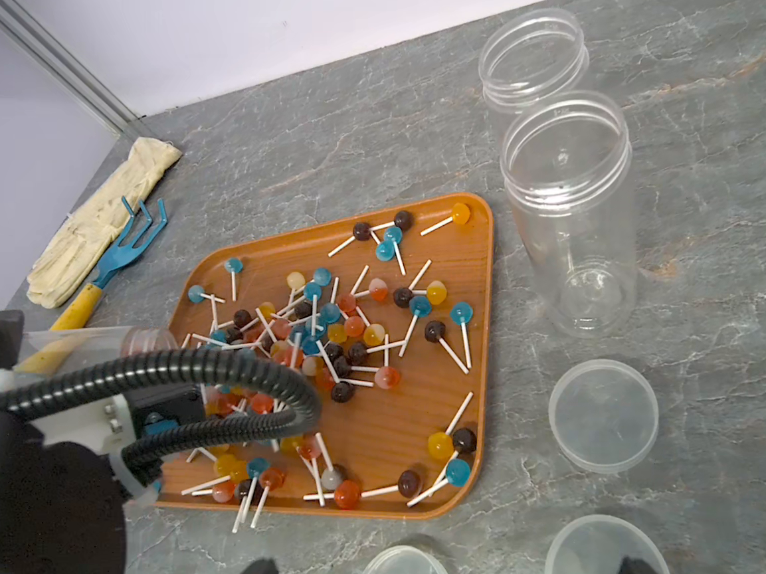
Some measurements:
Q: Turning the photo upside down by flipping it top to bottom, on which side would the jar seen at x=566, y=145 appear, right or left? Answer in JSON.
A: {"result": "right"}
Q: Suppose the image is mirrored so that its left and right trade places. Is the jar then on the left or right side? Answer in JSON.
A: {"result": "left"}
